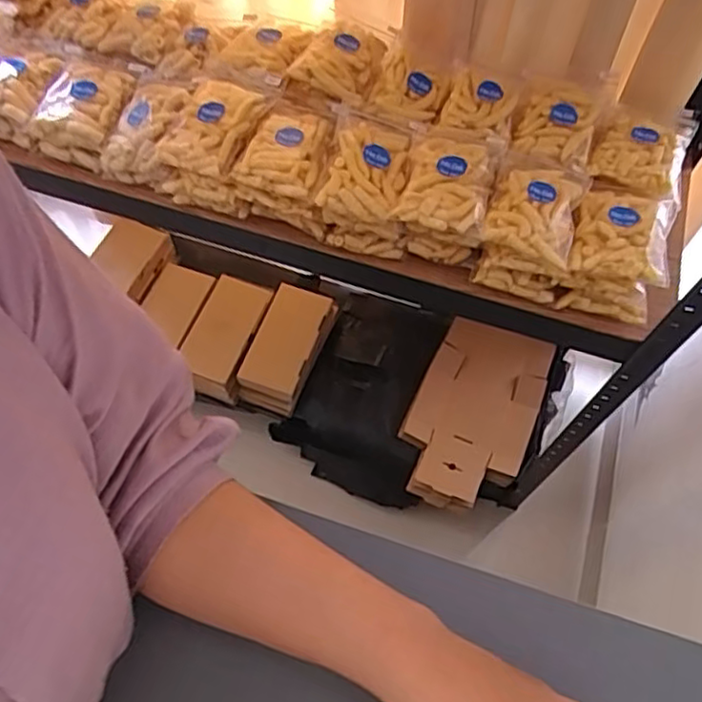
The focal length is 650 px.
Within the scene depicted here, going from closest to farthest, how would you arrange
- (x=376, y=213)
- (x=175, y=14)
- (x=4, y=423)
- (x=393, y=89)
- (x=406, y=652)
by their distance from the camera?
(x=4, y=423)
(x=406, y=652)
(x=376, y=213)
(x=393, y=89)
(x=175, y=14)

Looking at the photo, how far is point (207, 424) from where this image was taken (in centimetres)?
35.2

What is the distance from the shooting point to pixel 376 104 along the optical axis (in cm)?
71.1

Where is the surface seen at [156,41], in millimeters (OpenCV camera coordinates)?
(-231, -369, 776)

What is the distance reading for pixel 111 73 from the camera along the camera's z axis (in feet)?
2.48

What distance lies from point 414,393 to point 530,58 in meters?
0.60

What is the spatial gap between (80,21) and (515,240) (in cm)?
59.7

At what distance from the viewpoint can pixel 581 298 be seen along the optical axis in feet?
2.20

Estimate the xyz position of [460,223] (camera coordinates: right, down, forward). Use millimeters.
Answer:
(105, -122, 621)

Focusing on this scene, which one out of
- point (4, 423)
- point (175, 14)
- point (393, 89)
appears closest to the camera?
point (4, 423)

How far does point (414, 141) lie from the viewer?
0.68 m

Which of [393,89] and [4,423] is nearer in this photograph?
[4,423]

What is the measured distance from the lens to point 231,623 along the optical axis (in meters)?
0.32

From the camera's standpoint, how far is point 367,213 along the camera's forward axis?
0.64 meters

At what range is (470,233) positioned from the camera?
24.33 inches

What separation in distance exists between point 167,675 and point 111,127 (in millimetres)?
599

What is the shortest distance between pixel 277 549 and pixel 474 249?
1.465ft

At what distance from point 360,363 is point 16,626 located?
3.417 ft

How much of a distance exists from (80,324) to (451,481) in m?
0.94

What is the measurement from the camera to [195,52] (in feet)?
2.53

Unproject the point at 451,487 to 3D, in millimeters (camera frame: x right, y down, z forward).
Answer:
(175, 238, 1137)

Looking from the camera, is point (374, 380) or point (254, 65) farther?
point (374, 380)

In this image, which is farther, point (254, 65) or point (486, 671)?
point (254, 65)
